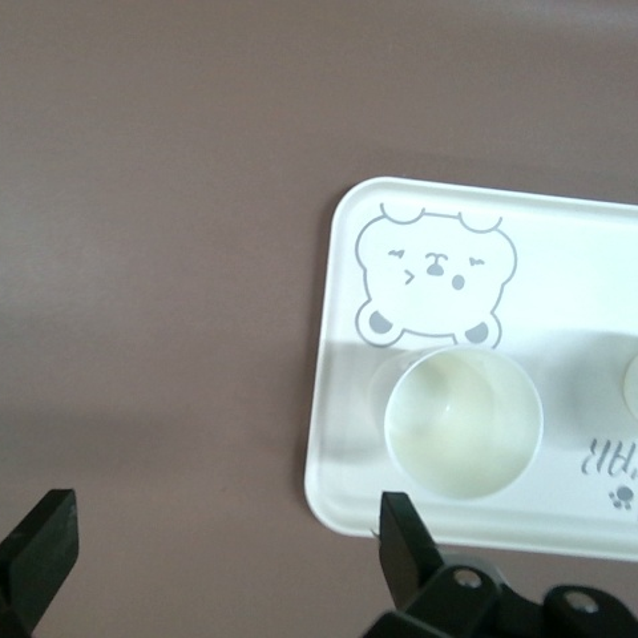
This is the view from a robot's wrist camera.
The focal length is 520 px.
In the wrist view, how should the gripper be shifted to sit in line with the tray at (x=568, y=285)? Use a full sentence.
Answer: Relative to where the gripper currently aims, the tray lies 207 mm to the right and 73 mm up.
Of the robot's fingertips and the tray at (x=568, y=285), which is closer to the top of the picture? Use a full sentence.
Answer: The tray at (x=568, y=285) is closer to the top edge than the robot's fingertips.
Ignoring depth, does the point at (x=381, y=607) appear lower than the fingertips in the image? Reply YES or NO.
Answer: YES.
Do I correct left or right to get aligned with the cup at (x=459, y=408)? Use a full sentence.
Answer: In this image, the cup at (x=459, y=408) sits on the gripper's right.
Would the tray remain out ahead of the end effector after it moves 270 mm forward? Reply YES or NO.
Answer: NO
